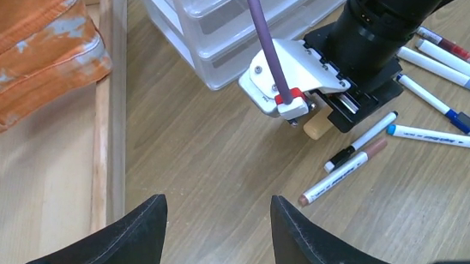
Input: For the blue-tipped white pen at pixel column 459, row 120, what's the left/right correction for the gripper?
Output: 267 mm right
Input: If we only count the gripper's forward direction, how far is the blue-tipped white pen at pixel column 459, row 120 from the fingertips?
Output: Approximately 199 mm
